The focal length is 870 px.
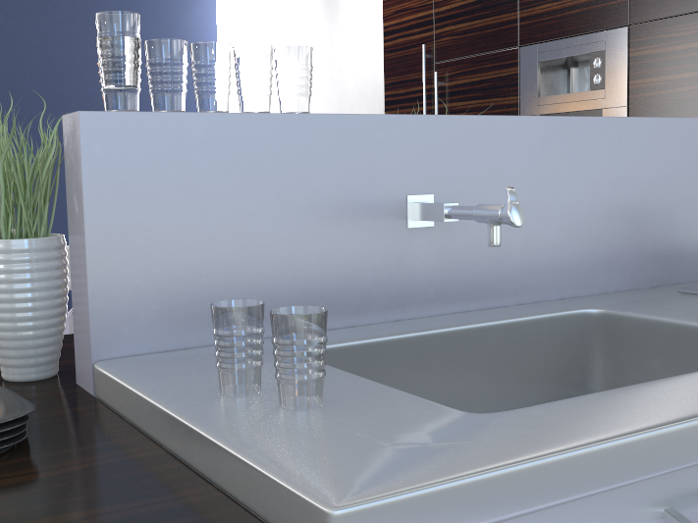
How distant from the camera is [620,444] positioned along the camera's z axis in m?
0.94

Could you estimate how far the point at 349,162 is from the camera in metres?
1.59

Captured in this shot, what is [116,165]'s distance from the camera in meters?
1.35

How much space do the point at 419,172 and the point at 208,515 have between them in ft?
3.10

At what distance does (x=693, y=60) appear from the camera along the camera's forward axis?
4229 mm

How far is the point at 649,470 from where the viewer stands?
0.96 meters

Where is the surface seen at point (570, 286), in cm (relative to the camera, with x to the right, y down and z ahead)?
(48, 5, 191)

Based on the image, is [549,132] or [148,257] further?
[549,132]

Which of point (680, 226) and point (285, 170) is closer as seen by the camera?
point (285, 170)

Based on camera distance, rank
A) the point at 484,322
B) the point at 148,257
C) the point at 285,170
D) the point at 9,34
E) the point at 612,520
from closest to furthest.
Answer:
the point at 612,520 → the point at 148,257 → the point at 285,170 → the point at 484,322 → the point at 9,34

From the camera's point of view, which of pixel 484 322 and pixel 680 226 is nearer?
pixel 484 322

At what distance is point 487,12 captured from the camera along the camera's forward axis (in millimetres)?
5401

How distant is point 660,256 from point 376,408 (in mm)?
1235

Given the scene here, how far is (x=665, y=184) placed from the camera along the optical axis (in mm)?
2054

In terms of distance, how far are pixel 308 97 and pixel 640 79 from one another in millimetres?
3376

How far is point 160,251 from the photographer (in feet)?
4.61

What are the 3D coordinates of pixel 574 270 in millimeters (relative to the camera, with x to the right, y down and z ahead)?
(490, 19, 1917)

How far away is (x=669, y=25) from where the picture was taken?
14.2 feet

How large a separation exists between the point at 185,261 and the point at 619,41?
12.3 feet

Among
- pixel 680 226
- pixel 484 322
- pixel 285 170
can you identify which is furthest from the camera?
pixel 680 226

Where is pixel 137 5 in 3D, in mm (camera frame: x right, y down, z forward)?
(-1907, -2315, 7769)

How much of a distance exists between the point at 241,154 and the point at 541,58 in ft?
12.9

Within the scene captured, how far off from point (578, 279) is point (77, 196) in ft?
3.60
